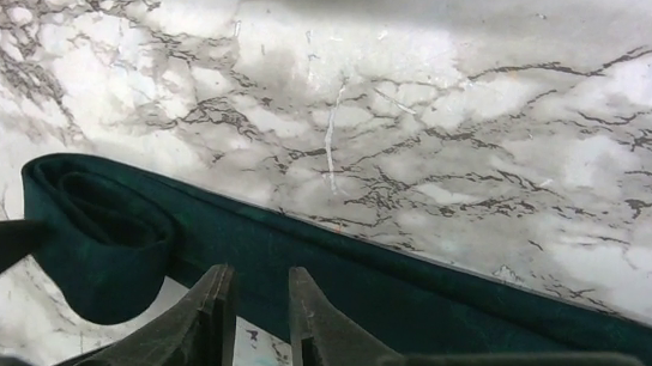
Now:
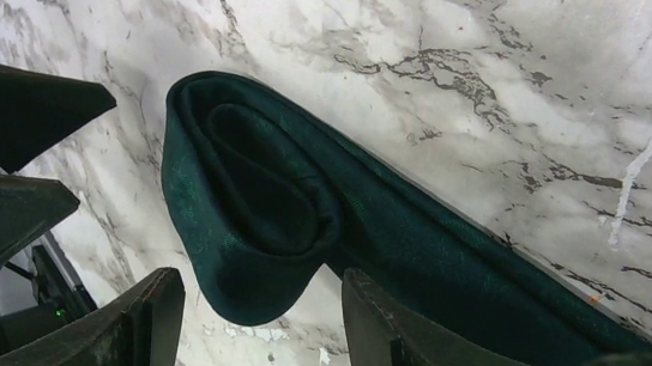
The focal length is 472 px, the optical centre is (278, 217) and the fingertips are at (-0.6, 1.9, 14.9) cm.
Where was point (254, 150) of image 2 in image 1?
[98, 201]
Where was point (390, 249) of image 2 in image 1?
[208, 241]
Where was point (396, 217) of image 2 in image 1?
[207, 218]
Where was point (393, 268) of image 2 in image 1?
[213, 255]
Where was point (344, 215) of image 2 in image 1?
[175, 227]
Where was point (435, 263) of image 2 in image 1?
[238, 240]
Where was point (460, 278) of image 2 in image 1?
[254, 243]
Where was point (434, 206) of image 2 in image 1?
[232, 203]
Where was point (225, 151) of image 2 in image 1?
[78, 202]
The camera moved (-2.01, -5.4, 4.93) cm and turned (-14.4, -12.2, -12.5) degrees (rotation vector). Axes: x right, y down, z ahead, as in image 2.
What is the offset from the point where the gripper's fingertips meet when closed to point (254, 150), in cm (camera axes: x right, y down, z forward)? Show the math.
In image 1: (98, 201)
Lens distortion: small
Corrected for the turn = (98, 201) rotated by (14.4, 12.2, 12.5) degrees = (220, 55)
Parallax in y = 55 - 150 = -95 px
Pixels from centre = 55 - 217 = -162 px
Depth = (focal length * move down - pixels from centre * move ahead) / parallax = (472 * (-5.4) - (-162) * 4.93) / (-95) = (-2548.8 - (-798.66)) / (-95) = -1750.14 / (-95) = 18.4 cm
Right of the camera = (x - centre x) * depth / focal length = (254 - 278) * 18.4 / 472 = -0.9 cm
Down from the camera = (y - centre y) * depth / focal length = (150 - 217) * 18.4 / 472 = -2.6 cm
From the fingertips = (right, down, depth) - fingertips = (-0.9, -2.6, 18.4) - (-0.6, 1.9, 14.9) = (-0.3, -4.5, 3.5) cm
Between the fingers? no
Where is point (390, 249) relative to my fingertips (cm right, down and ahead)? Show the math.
In image 1: (208, 241)
Lens distortion: small
Corrected for the turn = (208, 241) rotated by (14.4, 12.2, 12.5) degrees = (318, 117)
Parallax in y = 117 - 249 = -132 px
Pixels from centre = 117 - 217 = -100 px
Depth = (focal length * move down - pixels from centre * move ahead) / parallax = (472 * (-5.4) - (-100) * 4.93) / (-132) = (-2548.8 - (-493)) / (-132) = -2055.8 / (-132) = 15.6 cm
Right of the camera = (x - centre x) * depth / focal length = (390 - 278) * 15.6 / 472 = 3.7 cm
Down from the camera = (y - centre y) * depth / focal length = (249 - 217) * 15.6 / 472 = 1.1 cm
From the fingertips = (right, down, depth) - fingertips = (3.7, 1.1, 15.6) - (-0.6, 1.9, 14.9) = (4.3, -0.8, 0.7) cm
Between the fingers? maybe
